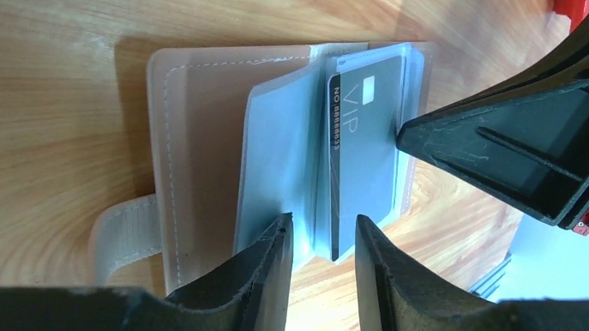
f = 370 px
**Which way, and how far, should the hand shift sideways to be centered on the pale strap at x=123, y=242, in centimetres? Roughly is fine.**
Around 6 centimetres to the left.

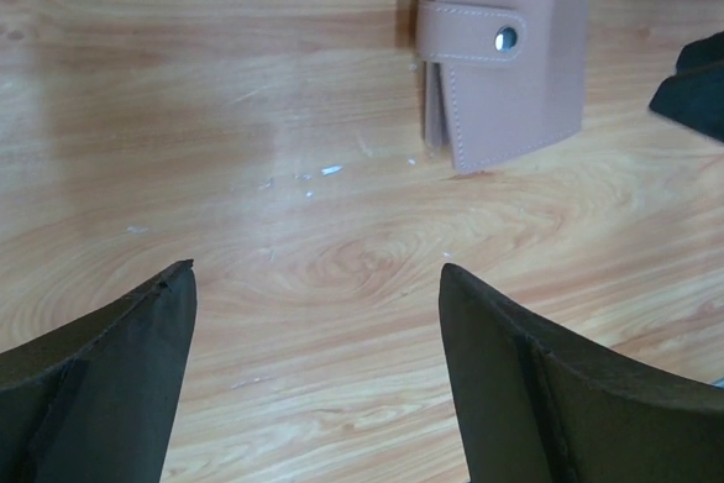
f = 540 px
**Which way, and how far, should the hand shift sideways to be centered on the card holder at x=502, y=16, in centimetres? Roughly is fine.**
Around 7 centimetres to the right.

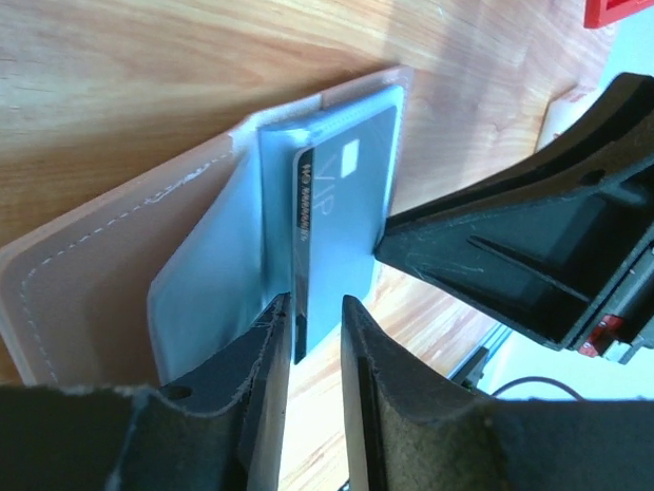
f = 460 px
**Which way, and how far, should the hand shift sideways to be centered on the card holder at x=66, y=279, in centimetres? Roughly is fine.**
Around 5 centimetres to the left.

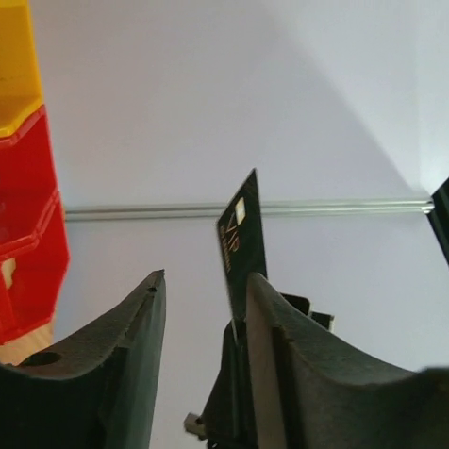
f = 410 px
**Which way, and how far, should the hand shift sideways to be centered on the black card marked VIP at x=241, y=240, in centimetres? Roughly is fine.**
Around 2 centimetres to the right.

